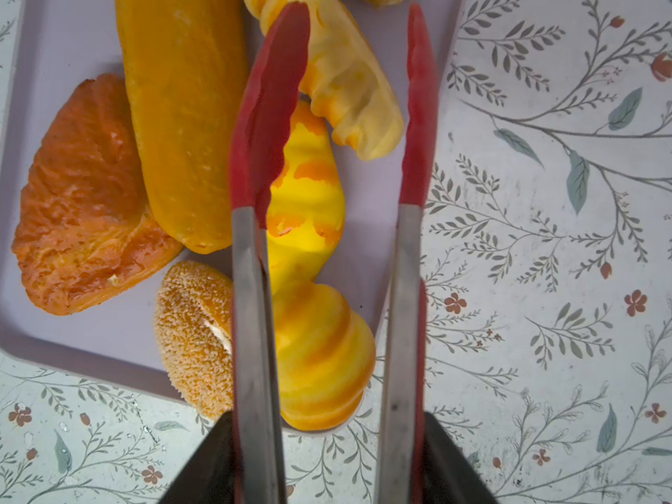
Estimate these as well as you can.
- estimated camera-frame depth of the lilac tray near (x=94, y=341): 0.246 m.
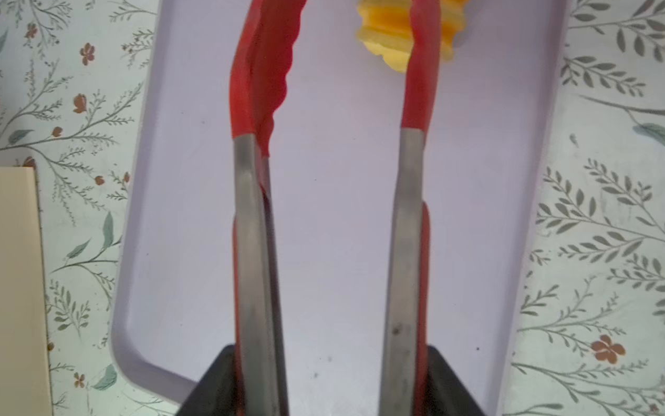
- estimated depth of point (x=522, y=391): 0.216 m.
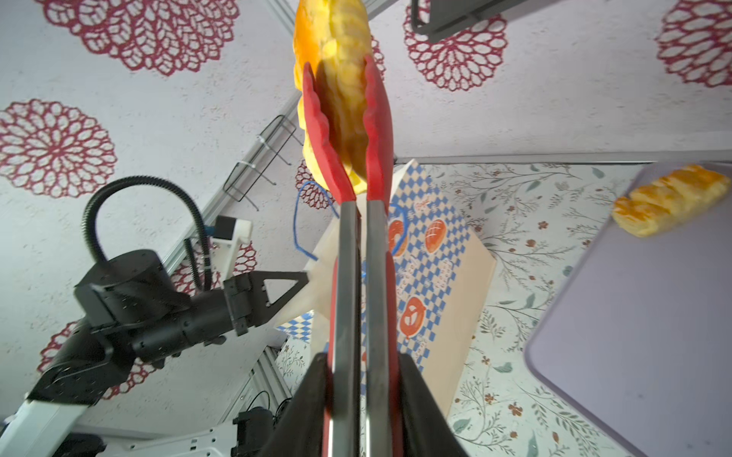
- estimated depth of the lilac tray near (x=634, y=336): 0.326 m.
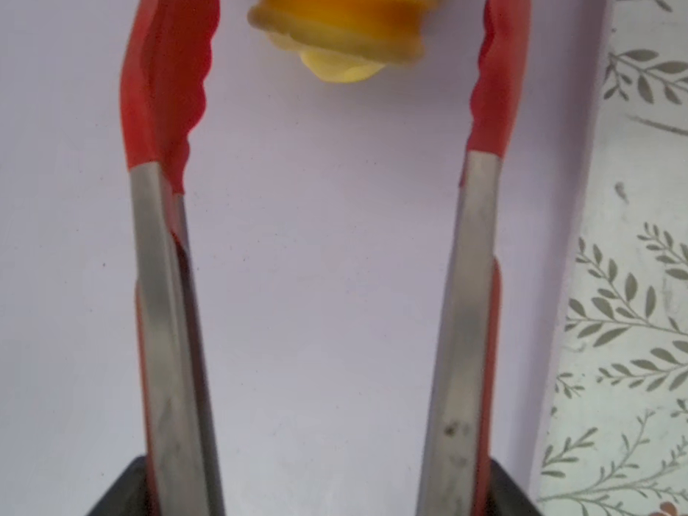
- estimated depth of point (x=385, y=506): 0.195 m.
